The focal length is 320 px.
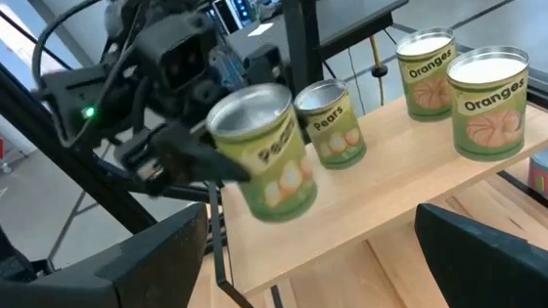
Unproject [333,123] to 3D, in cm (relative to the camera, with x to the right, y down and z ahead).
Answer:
(7.2, -3.7, 38.6)

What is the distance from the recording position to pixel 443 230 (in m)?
0.089

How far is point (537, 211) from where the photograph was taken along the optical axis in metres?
0.411

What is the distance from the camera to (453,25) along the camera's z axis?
2717 mm

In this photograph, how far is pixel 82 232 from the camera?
2633 mm

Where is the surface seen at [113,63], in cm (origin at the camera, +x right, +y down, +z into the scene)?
(-15.1, -8.6, 30.7)

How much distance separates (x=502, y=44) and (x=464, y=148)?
250.2 centimetres

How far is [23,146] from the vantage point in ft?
16.324

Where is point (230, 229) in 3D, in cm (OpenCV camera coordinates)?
(-5.7, 9.9, 41.8)

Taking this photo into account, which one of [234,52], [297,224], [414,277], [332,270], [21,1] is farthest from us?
[21,1]

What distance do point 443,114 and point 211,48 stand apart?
30.1cm

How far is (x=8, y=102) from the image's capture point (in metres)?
0.415

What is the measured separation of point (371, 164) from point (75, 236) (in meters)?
2.909

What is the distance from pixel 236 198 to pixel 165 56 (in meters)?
0.253

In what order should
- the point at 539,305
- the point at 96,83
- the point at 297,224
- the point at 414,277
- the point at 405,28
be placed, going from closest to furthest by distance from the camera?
the point at 539,305, the point at 96,83, the point at 297,224, the point at 414,277, the point at 405,28

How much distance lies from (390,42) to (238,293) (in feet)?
10.156

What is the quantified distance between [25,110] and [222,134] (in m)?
0.344

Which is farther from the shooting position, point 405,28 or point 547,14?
point 405,28

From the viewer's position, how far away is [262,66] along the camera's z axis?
30.3 centimetres

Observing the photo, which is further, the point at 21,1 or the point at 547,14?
the point at 21,1

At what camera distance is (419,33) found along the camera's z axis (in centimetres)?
39.8

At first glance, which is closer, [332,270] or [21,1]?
[332,270]

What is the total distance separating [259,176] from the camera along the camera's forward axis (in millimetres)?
252
